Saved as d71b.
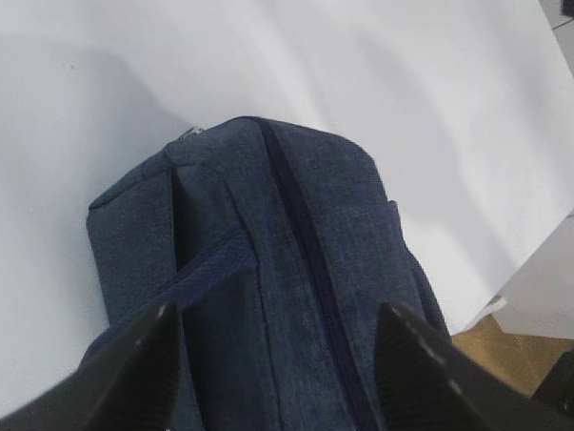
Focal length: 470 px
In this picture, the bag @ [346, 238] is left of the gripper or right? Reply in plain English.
Relative to the end effector, the bag @ [346, 238] falls on the right.

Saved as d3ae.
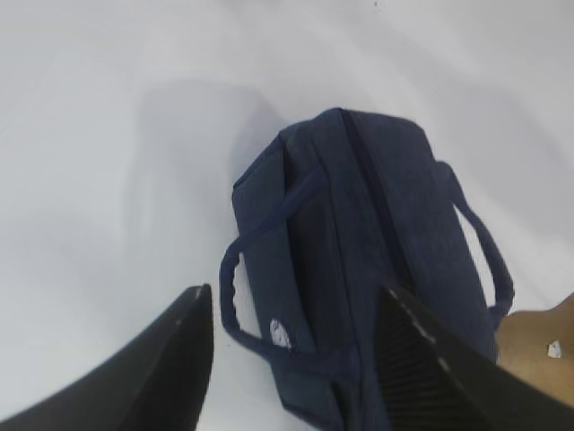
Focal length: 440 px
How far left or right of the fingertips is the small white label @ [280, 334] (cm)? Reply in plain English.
The left/right gap between the gripper fingers and the small white label @ [280, 334] measures 1.0 centimeters to the left.

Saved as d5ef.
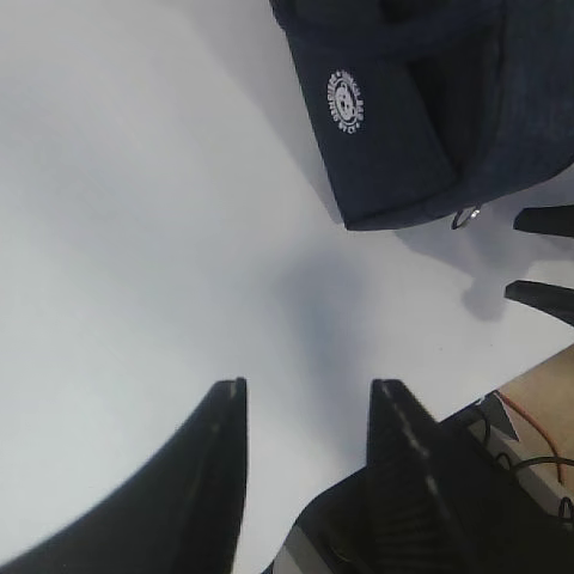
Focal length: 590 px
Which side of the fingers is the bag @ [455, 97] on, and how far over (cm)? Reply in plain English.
To line the gripper up with the bag @ [455, 97], it needs to move 6.3 centimeters to the right.

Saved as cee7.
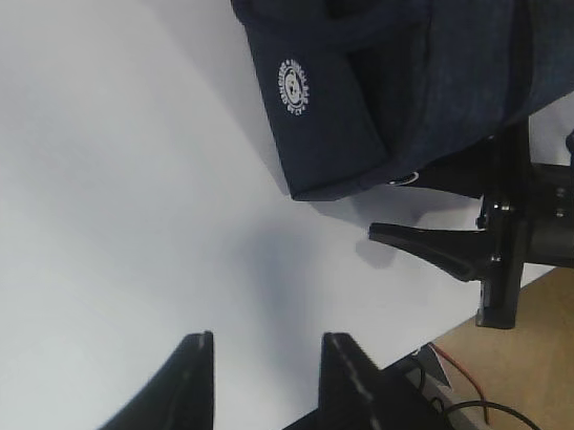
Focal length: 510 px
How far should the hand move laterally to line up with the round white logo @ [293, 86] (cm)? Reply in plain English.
Taken left-right from the claw, the round white logo @ [293, 86] is located 1.7 centimeters to the right.

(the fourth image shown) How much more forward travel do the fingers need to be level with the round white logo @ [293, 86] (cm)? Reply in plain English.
The approach-axis offset between the TCP and the round white logo @ [293, 86] is 23.9 centimeters.

